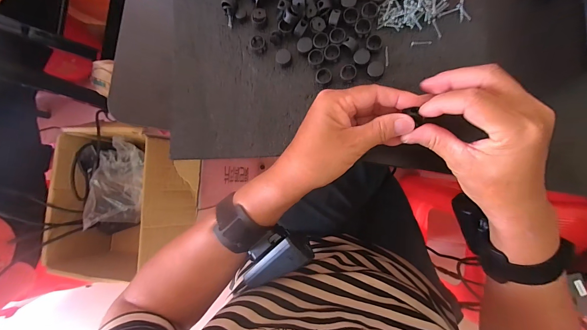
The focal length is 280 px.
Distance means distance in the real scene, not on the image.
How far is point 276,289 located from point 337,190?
19.2cm

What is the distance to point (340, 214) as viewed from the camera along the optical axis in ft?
1.442

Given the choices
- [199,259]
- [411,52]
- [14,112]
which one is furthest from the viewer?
[14,112]

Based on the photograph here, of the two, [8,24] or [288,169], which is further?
[8,24]

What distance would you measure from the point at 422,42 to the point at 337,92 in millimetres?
124

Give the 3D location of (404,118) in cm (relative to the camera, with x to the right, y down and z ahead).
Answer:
(9.2, -3.9, 23.2)

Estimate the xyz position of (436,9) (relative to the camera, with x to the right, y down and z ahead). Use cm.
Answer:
(14.3, -15.6, 27.9)

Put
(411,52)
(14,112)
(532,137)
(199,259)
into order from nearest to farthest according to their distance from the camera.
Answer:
1. (532,137)
2. (199,259)
3. (411,52)
4. (14,112)

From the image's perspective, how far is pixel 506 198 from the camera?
211mm

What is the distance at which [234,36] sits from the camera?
1.049 ft

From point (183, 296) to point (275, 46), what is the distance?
276mm

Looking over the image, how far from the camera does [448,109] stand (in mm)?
211

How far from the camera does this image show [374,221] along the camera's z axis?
0.455m

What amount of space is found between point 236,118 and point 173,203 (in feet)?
1.020

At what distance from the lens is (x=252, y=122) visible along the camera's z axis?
1.012 ft

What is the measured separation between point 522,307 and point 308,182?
0.756 ft

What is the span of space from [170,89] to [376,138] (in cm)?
24.0

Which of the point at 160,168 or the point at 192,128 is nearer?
the point at 192,128

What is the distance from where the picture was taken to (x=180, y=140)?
311 millimetres

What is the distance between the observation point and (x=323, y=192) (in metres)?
0.432

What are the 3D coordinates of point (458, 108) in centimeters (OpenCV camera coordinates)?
(12.2, -4.2, 20.4)

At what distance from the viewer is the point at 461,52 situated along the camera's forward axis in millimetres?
276
